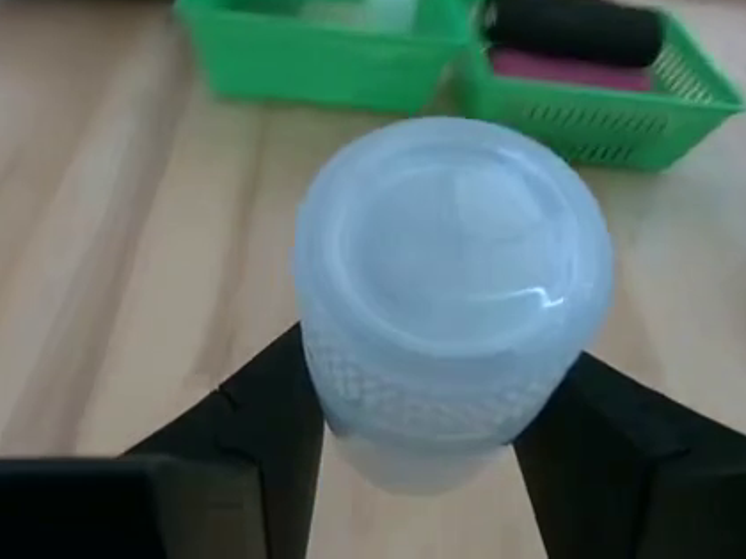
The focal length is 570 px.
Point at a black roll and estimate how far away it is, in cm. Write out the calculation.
Location: (555, 23)
Endpoints: (483, 11), (664, 40)
Size in the image = sqrt((664 - 483)^2 + (40 - 11)^2) = 183 px
Physical size: about 10.9 cm
Distance from the camera = focal length * physical size / size in the image = 570 * 10.9 / 183 = 34.0 cm
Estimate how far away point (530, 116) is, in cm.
30.2
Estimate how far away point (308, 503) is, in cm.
8.4
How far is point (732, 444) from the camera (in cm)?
6.0
